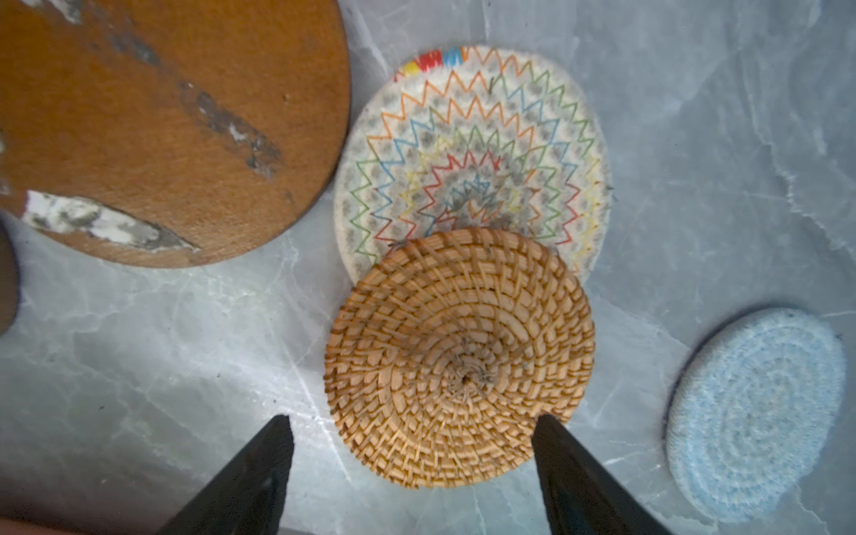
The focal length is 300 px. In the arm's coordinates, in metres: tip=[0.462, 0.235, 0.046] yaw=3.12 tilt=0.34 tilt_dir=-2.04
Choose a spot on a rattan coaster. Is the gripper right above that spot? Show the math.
Rattan coaster: at (458, 357)
Where the gripper would land: (406, 390)
Error right in the image ≈ 0.020 m
Error up in the image ≈ 0.012 m
Image right, in the arm's axes = (cos(yaw), sin(yaw)) = (cos(3.12), sin(3.12)) = (-1.000, 0.022)
Image up, in the arm's axes = (-sin(yaw), cos(yaw)) = (-0.022, -1.000)
Move = error right × image right + error up × image up = 0.020 × (-1.000, 0.022) + 0.012 × (-0.022, -1.000) = (-0.020, -0.012) m
Goal = tip + move = (0.462, 0.235) + (-0.020, -0.012) = (0.442, 0.223) m
Length of the move = √((-0.020)² + (-0.012)²) = 0.023 m
Lined up (within 0.02 m)? 0.023 ≥ 0.02, so no
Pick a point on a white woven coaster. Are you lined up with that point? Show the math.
White woven coaster: at (473, 148)
Where the gripper would land: (406, 390)
Error right in the image ≈ 0.025 m
Error up in the image ≈ 0.085 m
Image right, in the arm's axes = (cos(yaw), sin(yaw)) = (cos(3.12), sin(3.12)) = (-1.000, 0.022)
Image up, in the arm's axes = (-sin(yaw), cos(yaw)) = (-0.022, -1.000)
Move = error right × image right + error up × image up = 0.025 × (-1.000, 0.022) + 0.085 × (-0.022, -1.000) = (-0.027, -0.084) m
Goal = tip + move = (0.462, 0.235) + (-0.027, -0.084) = (0.435, 0.151) m
Length of the move = √((-0.027)² + (-0.084)²) = 0.088 m
Lined up (within 0.02 m)? 0.088 ≥ 0.02, so no
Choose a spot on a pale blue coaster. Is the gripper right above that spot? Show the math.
Pale blue coaster: at (755, 413)
Where the gripper would land: (406, 390)
Error right in the image ≈ 0.178 m
Error up in the image ≈ -0.031 m
Image right, in the arm's axes = (cos(yaw), sin(yaw)) = (cos(3.12), sin(3.12)) = (-1.000, 0.022)
Image up, in the arm's axes = (-sin(yaw), cos(yaw)) = (-0.022, -1.000)
Move = error right × image right + error up × image up = 0.178 × (-1.000, 0.022) + (-0.031) × (-0.022, -1.000) = (-0.177, 0.035) m
Goal = tip + move = (0.462, 0.235) + (-0.177, 0.035) = (0.285, 0.270) m
Length of the move = √((-0.177)² + 0.035²) = 0.180 m
Lined up (within 0.02 m)? 0.180 ≥ 0.02, so no
